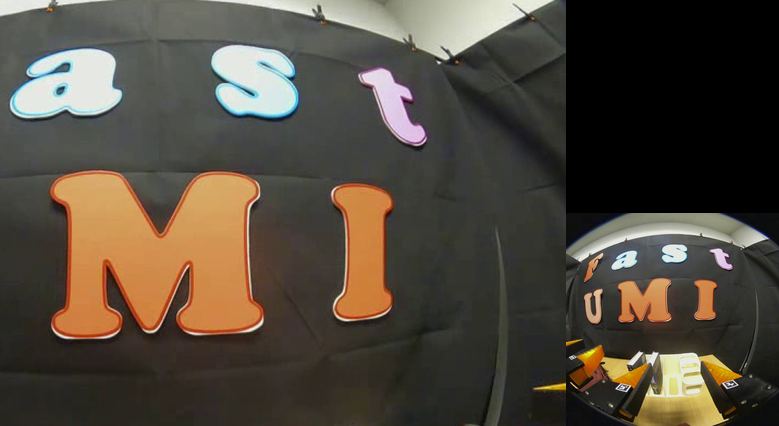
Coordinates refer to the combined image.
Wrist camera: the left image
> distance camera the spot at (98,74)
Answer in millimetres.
605
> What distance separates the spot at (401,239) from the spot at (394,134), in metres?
0.306
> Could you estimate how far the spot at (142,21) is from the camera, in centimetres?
68.3
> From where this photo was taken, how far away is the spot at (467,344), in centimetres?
85.8
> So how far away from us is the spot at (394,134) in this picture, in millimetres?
878
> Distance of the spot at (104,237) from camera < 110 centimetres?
Yep.
